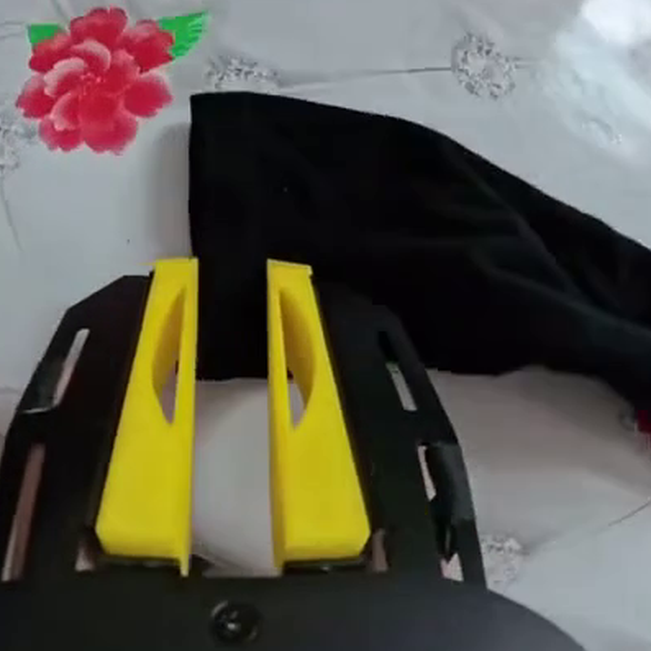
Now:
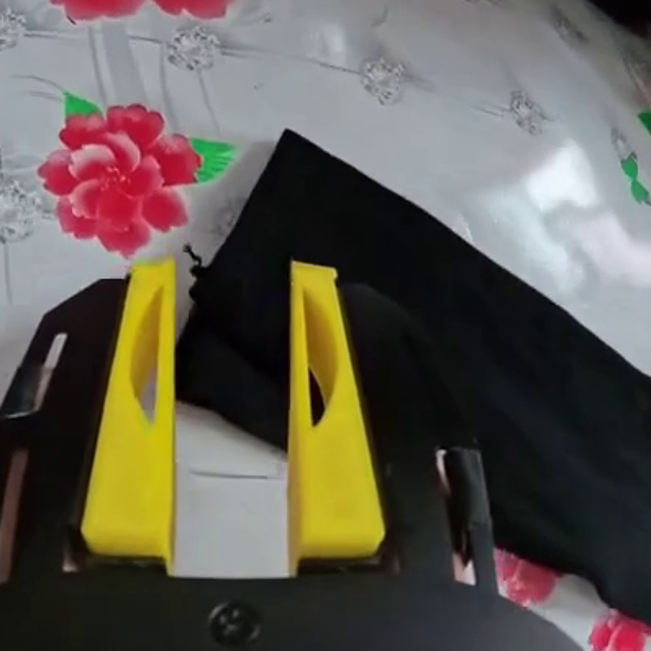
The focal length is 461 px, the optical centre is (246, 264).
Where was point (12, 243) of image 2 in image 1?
[5, 177]
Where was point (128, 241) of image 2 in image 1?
[116, 139]
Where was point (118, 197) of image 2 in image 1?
[98, 99]
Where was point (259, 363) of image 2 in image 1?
[286, 223]
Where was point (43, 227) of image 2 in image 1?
[30, 152]
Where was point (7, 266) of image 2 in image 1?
[5, 201]
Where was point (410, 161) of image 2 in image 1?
out of view
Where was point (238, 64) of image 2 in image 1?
out of view
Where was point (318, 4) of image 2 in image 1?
out of view
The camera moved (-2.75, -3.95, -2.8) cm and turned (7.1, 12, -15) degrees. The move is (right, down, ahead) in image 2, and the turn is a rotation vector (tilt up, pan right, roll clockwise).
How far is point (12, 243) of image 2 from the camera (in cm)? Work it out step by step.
Match in image 1: (5, 177)
Lens distortion: too large to triangulate
Depth by eye ≈ 20.1 cm
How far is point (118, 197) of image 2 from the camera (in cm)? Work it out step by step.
Match in image 1: (98, 99)
Lens distortion: too large to triangulate
Depth by eye ≈ 21.8 cm
